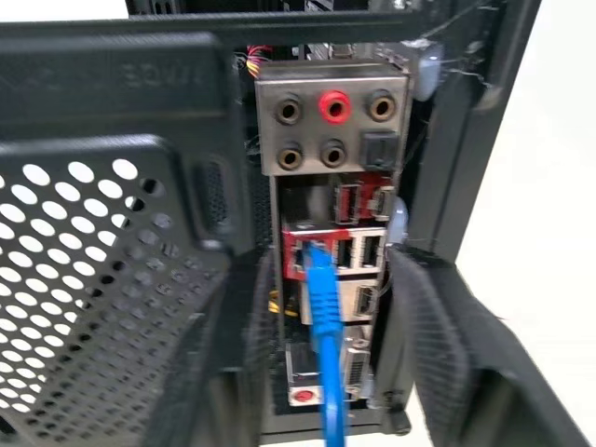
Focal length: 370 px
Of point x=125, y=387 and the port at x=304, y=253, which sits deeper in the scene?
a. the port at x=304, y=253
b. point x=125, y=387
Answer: b
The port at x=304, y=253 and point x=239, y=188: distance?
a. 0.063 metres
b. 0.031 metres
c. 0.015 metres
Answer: b
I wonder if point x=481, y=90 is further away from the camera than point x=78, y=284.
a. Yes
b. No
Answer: b
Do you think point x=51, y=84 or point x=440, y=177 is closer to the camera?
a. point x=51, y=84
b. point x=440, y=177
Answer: a
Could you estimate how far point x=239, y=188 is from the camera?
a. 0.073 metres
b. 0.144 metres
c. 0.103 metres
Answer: c
